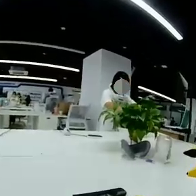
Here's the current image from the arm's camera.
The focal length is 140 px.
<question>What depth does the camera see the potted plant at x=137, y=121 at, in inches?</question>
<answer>29.9 inches.</answer>
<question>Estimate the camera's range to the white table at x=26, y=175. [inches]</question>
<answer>13.8 inches.</answer>
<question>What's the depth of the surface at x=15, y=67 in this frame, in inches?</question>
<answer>185.6 inches.</answer>
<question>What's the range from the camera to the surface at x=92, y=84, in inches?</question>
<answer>145.5 inches.</answer>
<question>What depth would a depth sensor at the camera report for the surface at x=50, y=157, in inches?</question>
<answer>21.5 inches.</answer>
